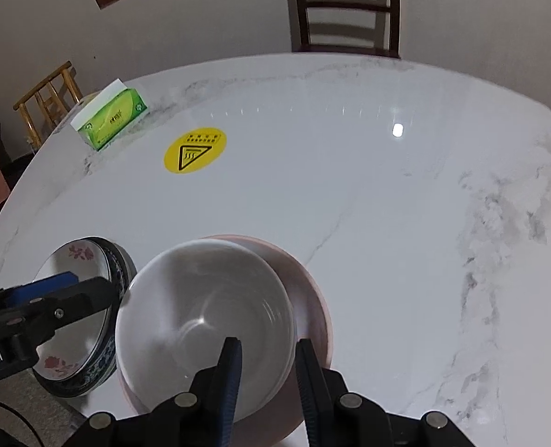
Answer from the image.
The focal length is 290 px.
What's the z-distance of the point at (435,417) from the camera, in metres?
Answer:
0.058 metres
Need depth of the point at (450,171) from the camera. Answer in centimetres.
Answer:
30.8 centimetres
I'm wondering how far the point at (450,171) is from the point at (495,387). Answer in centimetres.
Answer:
25.4 centimetres
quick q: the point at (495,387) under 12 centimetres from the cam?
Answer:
no
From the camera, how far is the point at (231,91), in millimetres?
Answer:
481 millimetres
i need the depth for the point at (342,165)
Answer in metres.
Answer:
0.334 metres
